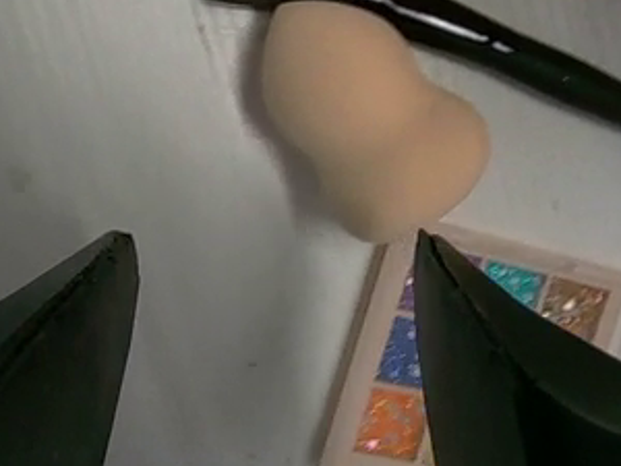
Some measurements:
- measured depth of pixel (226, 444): 8 in
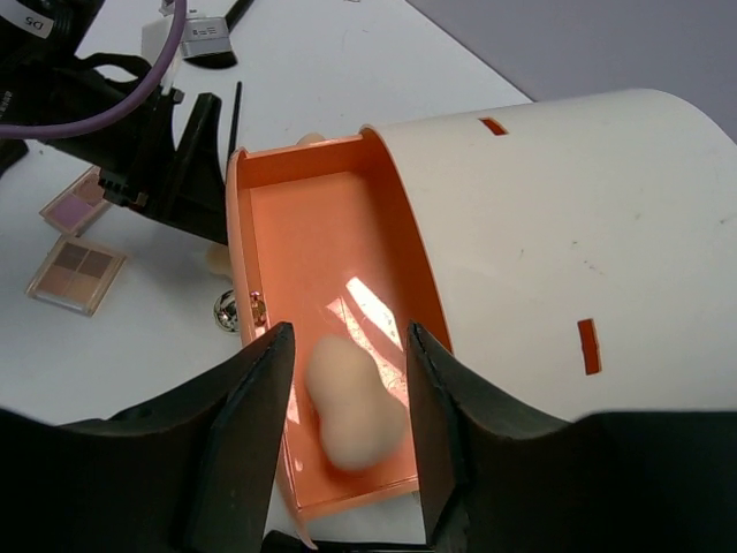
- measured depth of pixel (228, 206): 8 in
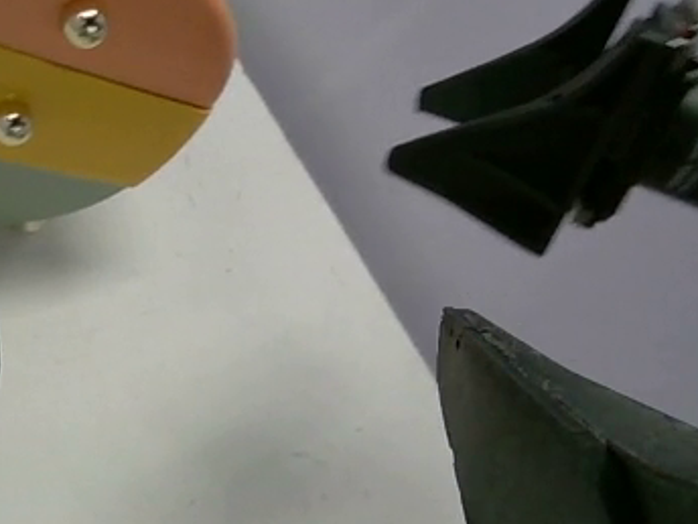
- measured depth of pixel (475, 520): 5 in
